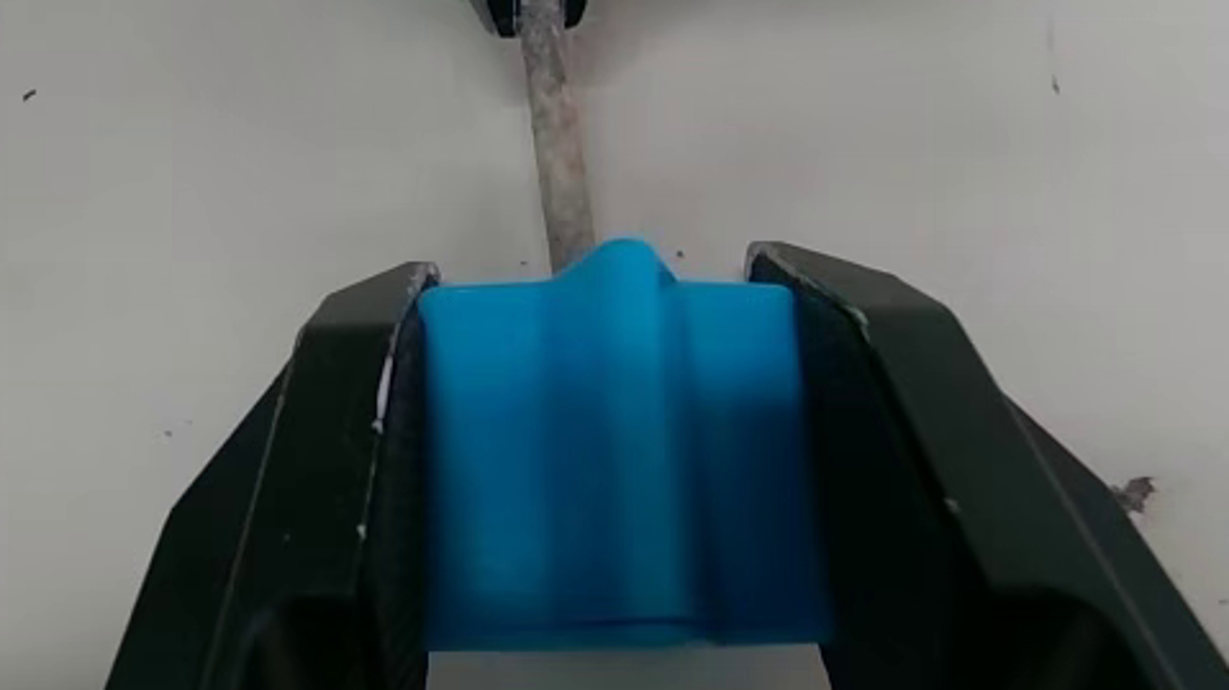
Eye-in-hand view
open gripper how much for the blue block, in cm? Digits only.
2.9
